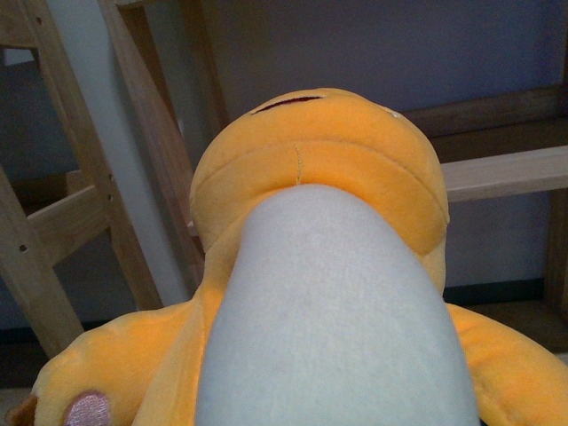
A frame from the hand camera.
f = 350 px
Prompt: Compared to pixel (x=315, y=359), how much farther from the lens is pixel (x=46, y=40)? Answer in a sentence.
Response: Compared with pixel (x=315, y=359), pixel (x=46, y=40) is farther from the lens by 42.5 cm.

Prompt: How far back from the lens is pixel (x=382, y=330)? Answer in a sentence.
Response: The range from the camera to pixel (x=382, y=330) is 7.1 cm.

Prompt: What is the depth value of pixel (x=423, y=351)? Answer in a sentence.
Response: Along the camera's viewing axis, pixel (x=423, y=351) is 7.2 cm out.

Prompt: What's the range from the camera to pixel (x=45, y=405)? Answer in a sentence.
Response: Measured from the camera, pixel (x=45, y=405) is 11.1 cm away.

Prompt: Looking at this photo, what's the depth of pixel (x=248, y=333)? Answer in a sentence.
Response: The distance from the camera to pixel (x=248, y=333) is 7.5 cm.

